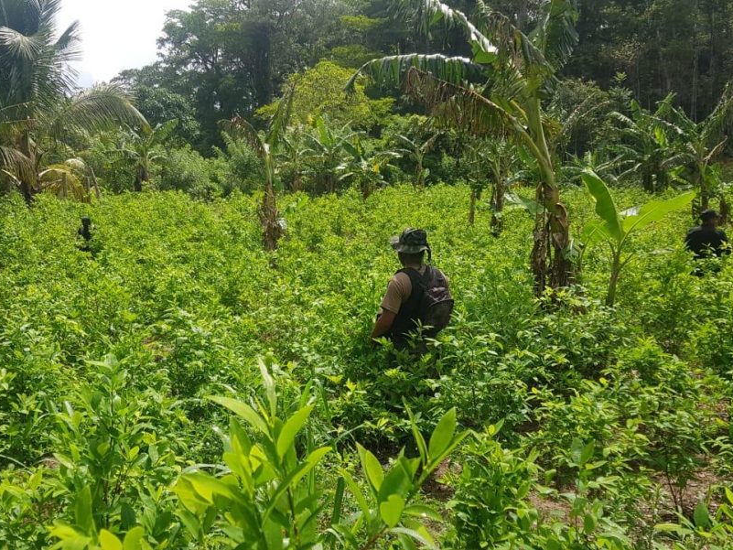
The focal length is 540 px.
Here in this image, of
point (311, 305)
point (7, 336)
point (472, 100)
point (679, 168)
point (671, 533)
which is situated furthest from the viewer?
point (679, 168)

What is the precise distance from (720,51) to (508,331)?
33.9m

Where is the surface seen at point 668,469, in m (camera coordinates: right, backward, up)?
(1.53, -2.90, -0.99)

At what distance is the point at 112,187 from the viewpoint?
22.7 metres

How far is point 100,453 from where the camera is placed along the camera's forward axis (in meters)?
1.71

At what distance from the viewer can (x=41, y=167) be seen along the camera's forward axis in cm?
1529

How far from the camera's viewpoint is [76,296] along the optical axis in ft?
16.5

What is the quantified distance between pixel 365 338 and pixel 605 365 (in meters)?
1.99

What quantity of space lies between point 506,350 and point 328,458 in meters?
2.08

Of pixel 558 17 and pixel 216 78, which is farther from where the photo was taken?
pixel 216 78

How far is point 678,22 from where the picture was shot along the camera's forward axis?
3020cm

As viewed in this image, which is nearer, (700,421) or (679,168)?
(700,421)

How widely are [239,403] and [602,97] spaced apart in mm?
27042

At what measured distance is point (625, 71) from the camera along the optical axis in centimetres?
3188

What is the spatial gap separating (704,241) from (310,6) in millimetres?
37218

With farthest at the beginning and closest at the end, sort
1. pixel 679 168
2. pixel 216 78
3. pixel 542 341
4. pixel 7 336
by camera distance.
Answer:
pixel 216 78 > pixel 679 168 > pixel 542 341 > pixel 7 336

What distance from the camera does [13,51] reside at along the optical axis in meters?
12.9

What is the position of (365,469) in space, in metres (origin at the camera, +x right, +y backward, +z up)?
(0.00, -1.26, -0.45)

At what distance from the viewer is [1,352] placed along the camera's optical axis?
3.38 meters

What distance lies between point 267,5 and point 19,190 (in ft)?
89.6

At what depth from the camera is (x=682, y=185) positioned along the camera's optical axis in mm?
17729

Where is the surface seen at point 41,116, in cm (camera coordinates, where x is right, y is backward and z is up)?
(-803, -1270, 391)
